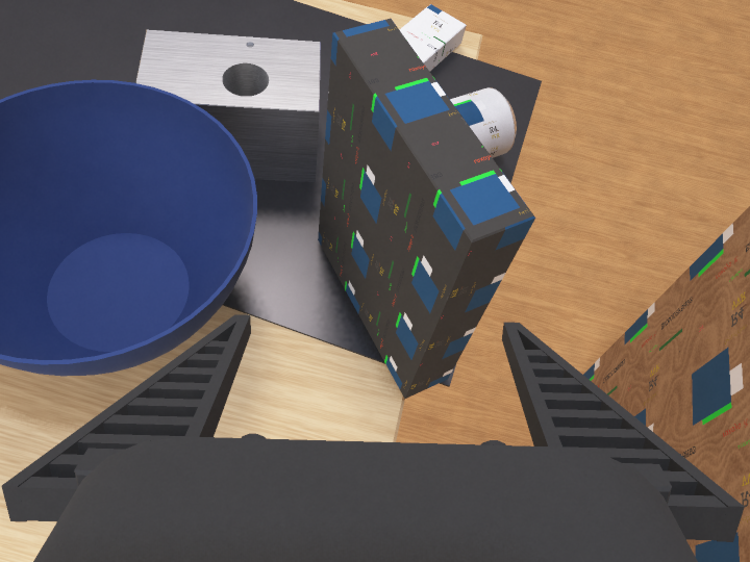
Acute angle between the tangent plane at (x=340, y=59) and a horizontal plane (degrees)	90°
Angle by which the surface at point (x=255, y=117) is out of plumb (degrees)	0°
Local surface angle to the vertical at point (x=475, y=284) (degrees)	0°
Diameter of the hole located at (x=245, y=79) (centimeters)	3.2 centimetres
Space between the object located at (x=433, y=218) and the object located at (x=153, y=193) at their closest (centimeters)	4.6 centimetres
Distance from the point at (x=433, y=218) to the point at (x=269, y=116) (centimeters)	20.0 centimetres
